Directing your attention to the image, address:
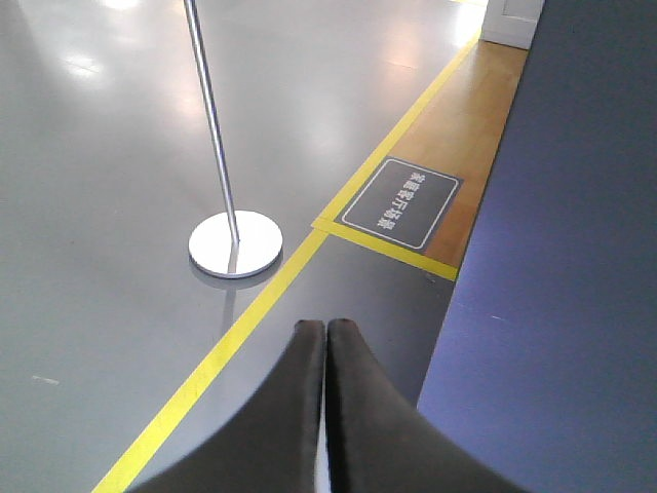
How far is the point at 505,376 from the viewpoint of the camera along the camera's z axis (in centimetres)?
72.8

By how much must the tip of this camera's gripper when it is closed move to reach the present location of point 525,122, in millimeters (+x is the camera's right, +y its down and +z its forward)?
(194, -134, 385)

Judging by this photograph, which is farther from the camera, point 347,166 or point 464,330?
point 347,166

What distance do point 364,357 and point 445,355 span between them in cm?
70.7

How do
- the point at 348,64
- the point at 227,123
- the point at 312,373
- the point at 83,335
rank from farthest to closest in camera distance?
the point at 348,64 → the point at 227,123 → the point at 83,335 → the point at 312,373

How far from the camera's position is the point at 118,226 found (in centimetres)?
162.8

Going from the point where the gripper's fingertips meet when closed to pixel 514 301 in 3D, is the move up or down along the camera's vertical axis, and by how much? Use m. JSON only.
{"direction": "down", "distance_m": 0.063}

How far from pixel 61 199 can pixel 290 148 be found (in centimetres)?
82.5

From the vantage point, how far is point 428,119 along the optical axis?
2199 millimetres

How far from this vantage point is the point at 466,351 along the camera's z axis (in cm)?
73.7

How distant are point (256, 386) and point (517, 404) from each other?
2.124 ft

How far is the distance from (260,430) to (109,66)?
9.160 feet

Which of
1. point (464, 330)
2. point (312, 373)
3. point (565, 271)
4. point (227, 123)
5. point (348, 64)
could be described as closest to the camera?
point (312, 373)

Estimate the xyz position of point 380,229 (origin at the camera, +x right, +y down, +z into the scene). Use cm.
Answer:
(16.9, 0.5, 164.5)

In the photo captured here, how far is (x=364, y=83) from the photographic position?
2.451 m

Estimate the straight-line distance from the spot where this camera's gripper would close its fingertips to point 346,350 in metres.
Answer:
0.022

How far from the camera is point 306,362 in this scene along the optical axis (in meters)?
0.094

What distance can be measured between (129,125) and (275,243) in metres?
0.983

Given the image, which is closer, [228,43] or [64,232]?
[64,232]

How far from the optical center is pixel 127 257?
1.521 metres

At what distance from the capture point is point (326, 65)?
260.5 cm

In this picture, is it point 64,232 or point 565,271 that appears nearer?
point 565,271

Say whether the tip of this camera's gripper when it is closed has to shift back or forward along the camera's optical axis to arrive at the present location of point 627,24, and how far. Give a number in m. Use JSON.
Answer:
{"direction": "forward", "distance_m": 0.300}

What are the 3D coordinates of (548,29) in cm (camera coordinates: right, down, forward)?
(19.2, -17.3, 44.9)

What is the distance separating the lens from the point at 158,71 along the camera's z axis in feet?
8.189

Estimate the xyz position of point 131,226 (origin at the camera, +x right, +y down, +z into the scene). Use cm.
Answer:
(-62.3, -0.4, 162.9)

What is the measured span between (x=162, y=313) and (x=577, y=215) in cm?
111.1
